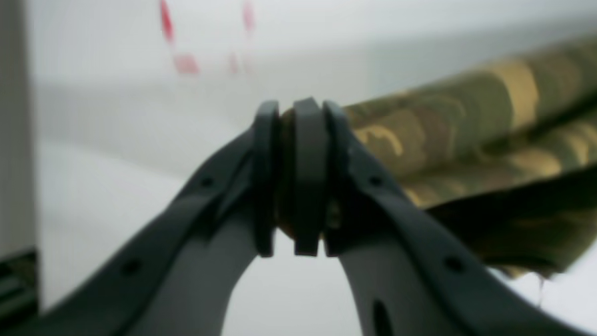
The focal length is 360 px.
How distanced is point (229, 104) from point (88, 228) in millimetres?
190

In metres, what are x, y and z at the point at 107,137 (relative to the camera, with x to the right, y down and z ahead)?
(-0.185, -0.030, 0.349)

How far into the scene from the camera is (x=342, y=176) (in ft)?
0.298

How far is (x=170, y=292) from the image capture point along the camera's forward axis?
2.51 inches

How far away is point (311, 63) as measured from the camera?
0.996 feet

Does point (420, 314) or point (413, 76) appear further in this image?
point (413, 76)

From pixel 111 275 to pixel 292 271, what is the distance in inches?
10.43

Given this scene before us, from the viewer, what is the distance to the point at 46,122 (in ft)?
1.188

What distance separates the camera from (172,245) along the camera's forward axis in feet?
0.224

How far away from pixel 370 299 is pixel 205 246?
0.135ft

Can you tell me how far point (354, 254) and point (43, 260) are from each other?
394 mm

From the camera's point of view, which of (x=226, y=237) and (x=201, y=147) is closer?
(x=226, y=237)

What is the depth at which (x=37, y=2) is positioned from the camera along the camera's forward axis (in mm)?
358

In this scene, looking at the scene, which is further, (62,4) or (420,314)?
(62,4)

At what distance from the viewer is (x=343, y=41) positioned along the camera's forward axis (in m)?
0.296

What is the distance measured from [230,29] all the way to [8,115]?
0.379 metres

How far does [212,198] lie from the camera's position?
81mm

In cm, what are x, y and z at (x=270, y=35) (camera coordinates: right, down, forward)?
(-2.4, -11.6, 30.9)

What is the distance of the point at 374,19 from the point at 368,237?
25.1 centimetres

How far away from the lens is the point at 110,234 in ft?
1.166

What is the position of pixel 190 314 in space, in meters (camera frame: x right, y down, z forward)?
(-0.022, 0.029, 0.074)
